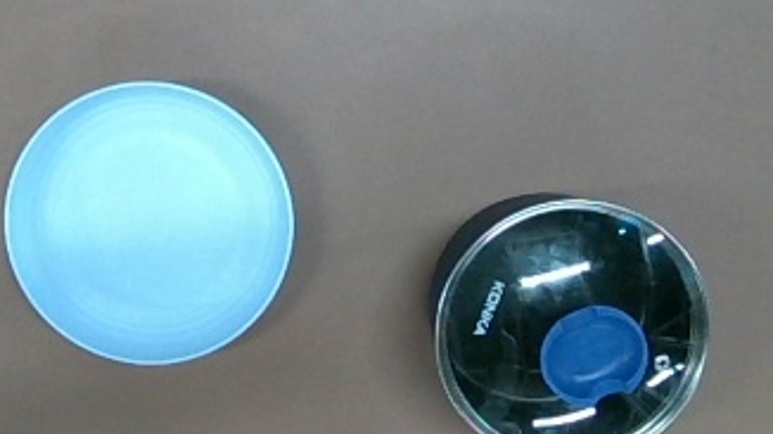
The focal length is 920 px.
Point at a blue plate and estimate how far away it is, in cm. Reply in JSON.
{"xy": [150, 221], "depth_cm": 65.4}
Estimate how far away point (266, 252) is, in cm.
64.5
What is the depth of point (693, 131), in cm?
64.0
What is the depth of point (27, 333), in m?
0.673
